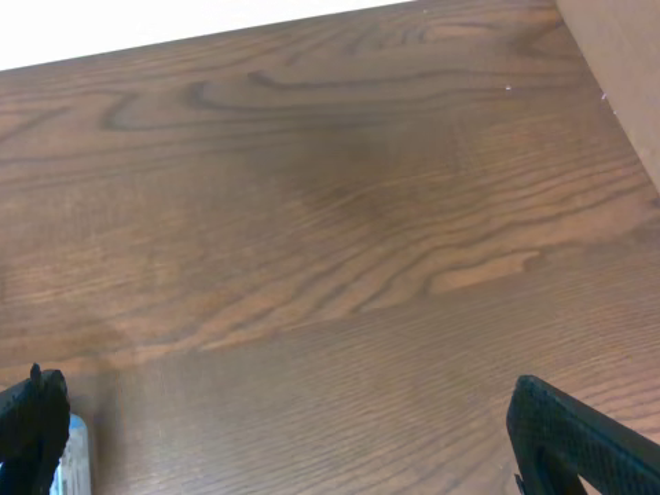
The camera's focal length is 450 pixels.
Looking through the camera, pixel 305,168 is about 465 mm away.
Measured point to point, pixel 59,308 and pixel 602,440 are 431 mm apart.
The camera sees pixel 602,440 at a depth of 73 mm.
The vector from pixel 343,336 to pixel 242,290 has a length of 103 mm.
From the lens, pixel 242,290 is about 416 mm away.
The z-distance from the camera to pixel 657,417 is 430 mm.
The distance from the camera to pixel 59,308 is 390 mm.
